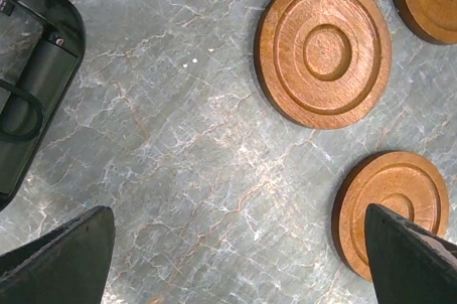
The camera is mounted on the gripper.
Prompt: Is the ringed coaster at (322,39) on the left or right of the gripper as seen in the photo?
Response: I'd say right.

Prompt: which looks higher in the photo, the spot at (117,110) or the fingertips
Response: In the photo, the spot at (117,110) appears higher than the fingertips.

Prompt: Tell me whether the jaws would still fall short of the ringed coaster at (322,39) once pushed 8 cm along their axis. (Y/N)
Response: Y

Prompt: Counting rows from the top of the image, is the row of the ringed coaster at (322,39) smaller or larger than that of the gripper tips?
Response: The row number is smaller for the ringed coaster at (322,39).

